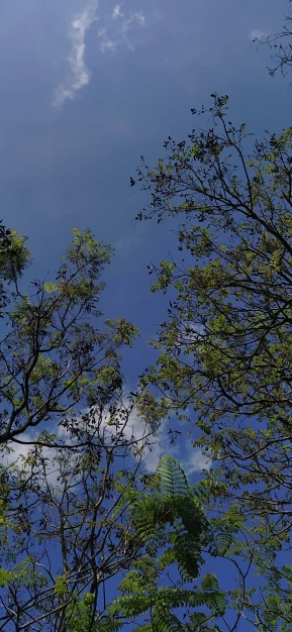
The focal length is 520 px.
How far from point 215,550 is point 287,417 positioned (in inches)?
129

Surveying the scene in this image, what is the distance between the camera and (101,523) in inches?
269

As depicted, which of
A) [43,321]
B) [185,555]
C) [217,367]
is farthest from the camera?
[43,321]

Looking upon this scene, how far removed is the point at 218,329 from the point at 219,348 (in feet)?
2.72

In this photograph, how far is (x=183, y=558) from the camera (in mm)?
5482

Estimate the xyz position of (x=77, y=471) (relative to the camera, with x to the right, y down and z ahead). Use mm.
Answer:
(-1198, 2692, 9266)

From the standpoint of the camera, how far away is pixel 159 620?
517 centimetres

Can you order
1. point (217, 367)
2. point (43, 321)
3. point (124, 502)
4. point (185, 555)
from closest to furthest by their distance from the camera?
1. point (185, 555)
2. point (124, 502)
3. point (217, 367)
4. point (43, 321)

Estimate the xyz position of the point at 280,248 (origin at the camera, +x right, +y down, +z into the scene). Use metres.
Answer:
(2.07, -1.05, 8.07)

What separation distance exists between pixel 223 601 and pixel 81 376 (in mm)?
5543

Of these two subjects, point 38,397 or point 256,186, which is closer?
point 256,186

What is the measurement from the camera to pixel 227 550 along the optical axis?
20.8 feet

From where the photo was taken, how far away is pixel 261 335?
8110 mm

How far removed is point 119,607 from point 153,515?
947 millimetres

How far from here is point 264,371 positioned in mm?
8566

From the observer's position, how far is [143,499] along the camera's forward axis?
19.9 ft

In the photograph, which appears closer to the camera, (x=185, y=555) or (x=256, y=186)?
(x=185, y=555)

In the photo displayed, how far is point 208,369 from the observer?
325 inches

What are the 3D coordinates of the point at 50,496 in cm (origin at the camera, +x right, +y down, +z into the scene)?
(-174, 324, 966)

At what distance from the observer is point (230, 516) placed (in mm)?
8791

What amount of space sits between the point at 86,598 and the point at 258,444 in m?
4.22

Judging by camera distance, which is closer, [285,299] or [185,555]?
[185,555]

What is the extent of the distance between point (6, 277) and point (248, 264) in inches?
162
